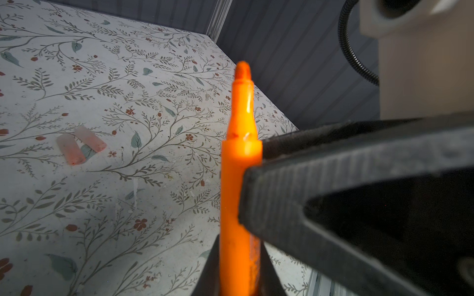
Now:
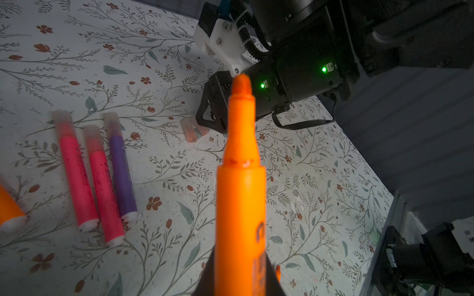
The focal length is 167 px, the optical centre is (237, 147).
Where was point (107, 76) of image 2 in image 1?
out of view
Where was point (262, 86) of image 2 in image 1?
moved
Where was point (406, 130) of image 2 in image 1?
[335, 104]
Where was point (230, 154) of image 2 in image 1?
moved
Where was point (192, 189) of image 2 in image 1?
[77, 228]
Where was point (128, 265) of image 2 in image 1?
out of view
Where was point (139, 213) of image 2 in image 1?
out of view
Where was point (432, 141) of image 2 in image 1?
[356, 110]
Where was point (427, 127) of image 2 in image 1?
[350, 98]
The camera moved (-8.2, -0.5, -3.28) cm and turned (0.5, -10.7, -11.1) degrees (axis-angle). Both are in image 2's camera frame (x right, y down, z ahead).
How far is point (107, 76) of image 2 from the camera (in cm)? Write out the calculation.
Match in image 1: out of view, so can't triangulate
Depth by eye ≈ 25.5 cm
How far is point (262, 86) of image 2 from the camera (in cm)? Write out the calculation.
Match in image 1: it moved, so can't triangulate
Depth by eye ≈ 18.2 cm
